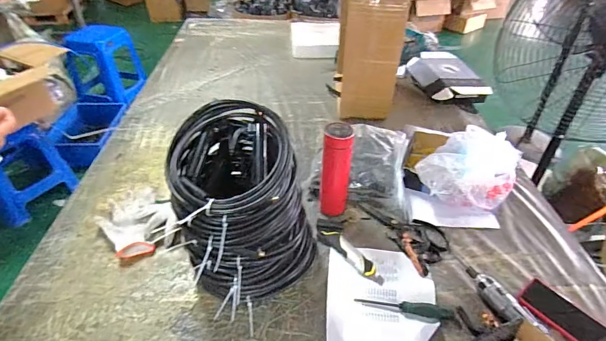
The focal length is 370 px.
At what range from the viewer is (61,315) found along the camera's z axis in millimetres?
699

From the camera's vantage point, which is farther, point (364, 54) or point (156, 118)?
point (156, 118)

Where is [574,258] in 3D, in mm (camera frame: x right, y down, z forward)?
(597, 194, 813)

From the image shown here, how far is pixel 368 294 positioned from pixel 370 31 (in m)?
0.69

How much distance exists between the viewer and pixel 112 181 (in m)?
0.98

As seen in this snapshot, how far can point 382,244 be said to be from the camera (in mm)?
841

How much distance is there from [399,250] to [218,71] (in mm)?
1044

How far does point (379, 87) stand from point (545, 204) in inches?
21.40

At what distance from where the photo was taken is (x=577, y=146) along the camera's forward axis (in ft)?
6.86

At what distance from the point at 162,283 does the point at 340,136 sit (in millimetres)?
477

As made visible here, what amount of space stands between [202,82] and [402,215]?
943mm

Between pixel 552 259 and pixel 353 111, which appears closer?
pixel 552 259

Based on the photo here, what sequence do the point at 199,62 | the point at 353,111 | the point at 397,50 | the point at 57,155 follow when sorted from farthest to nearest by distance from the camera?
the point at 57,155 > the point at 199,62 > the point at 353,111 > the point at 397,50

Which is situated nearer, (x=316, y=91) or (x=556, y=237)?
(x=556, y=237)

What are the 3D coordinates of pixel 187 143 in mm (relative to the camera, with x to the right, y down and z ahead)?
(-212, -50, 679)

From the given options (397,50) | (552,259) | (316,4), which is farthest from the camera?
(316,4)

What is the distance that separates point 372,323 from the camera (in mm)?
678

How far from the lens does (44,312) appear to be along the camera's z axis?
70.2 cm

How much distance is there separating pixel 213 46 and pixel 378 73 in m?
0.93

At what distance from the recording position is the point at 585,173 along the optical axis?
184.2 centimetres

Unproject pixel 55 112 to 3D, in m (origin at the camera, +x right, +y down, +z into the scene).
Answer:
(-1.447, -0.339, 2.161)

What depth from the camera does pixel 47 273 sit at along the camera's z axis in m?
0.77

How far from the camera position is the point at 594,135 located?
4.648ft
